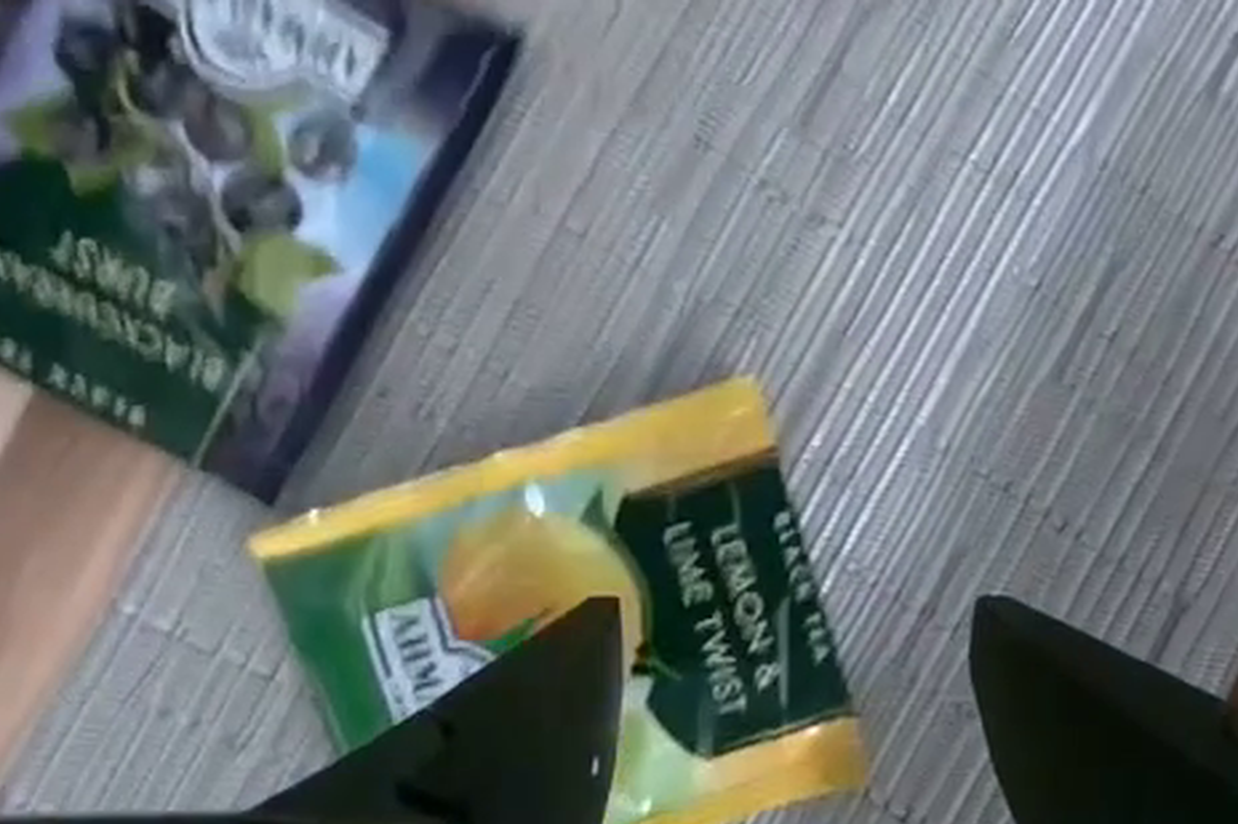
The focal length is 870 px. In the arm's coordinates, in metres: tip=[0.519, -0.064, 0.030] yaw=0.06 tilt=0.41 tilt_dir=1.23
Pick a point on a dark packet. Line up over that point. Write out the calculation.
Dark packet: pixel (156, 161)
Going straight down, the gripper lands at: (769, 605)
Offset right in the image ≈ -0.086 m
Offset up in the image ≈ 0.062 m
Image right, in the arm's axes = (cos(yaw), sin(yaw)) = (cos(0.06), sin(0.06)) = (0.998, 0.060)
Image up, in the arm's axes = (-sin(yaw), cos(yaw)) = (-0.060, 0.998)
Move = offset right × image right + offset up × image up = -0.086 × (0.998, 0.060) + 0.062 × (-0.060, 0.998) = (-0.090, 0.057) m
Target = tip + move = (0.519, -0.064) + (-0.090, 0.057) = (0.429, -0.007) m
Distance to move = √((-0.090)² + 0.057²) = 0.107 m
Lined up before moving (within 0.02 m)? 0.107 ≥ 0.02, so no
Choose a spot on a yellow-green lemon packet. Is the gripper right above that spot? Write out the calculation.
Yellow-green lemon packet: pixel (724, 620)
Going straight down, the gripper lands at: (769, 605)
Offset right in the image ≈ -0.006 m
Offset up in the image ≈ -0.003 m
Image right, in the arm's axes = (cos(yaw), sin(yaw)) = (cos(0.06), sin(0.06)) = (0.998, 0.060)
Image up, in the arm's axes = (-sin(yaw), cos(yaw)) = (-0.060, 0.998)
Move = offset right × image right + offset up × image up = -0.006 × (0.998, 0.060) + (-0.003) × (-0.060, 0.998) = (-0.006, -0.003) m
Target = tip + move = (0.519, -0.064) + (-0.006, -0.003) = (0.513, -0.067) m
Distance to move = √((-0.006)² + (-0.003)²) = 0.007 m
Lined up (within 0.02 m)? 0.007 < 0.02, so yes
